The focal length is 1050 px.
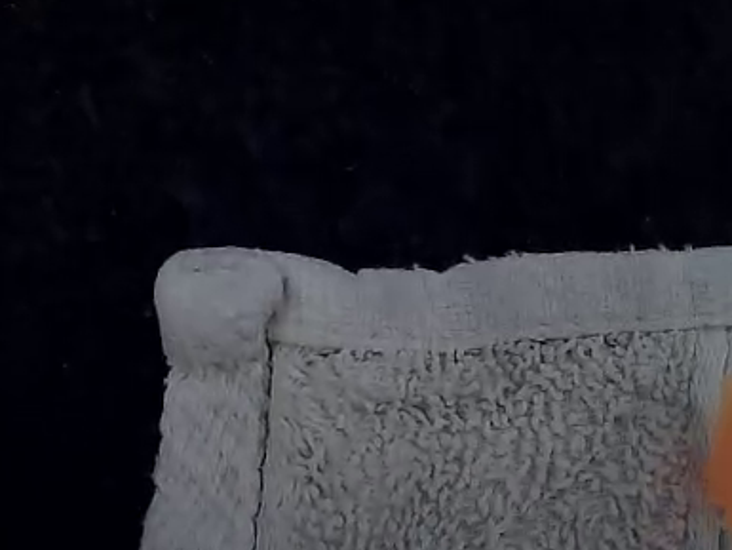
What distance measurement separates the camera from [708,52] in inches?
4.86

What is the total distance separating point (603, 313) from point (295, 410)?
0.04 meters

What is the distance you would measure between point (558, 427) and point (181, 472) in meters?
0.04

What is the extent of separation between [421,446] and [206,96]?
47mm

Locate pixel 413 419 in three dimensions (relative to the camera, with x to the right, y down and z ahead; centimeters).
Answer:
(0.5, 1.6, 11.5)

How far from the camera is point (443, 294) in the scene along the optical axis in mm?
117

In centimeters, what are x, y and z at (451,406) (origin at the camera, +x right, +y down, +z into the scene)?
(0.9, 1.5, 11.5)

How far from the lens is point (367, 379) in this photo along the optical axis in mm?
115

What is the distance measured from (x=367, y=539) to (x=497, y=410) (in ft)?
0.07

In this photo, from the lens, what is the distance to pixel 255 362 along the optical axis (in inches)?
4.50

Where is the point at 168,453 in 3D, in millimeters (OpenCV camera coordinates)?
(-22, 20, 113)

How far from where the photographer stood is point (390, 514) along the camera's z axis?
0.11 meters

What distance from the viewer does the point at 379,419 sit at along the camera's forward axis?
0.375ft

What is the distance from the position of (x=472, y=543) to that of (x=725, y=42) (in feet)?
0.23

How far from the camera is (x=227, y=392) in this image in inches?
4.49

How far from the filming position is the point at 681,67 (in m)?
0.12

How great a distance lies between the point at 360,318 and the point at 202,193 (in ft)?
0.07

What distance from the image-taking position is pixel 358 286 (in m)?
0.12
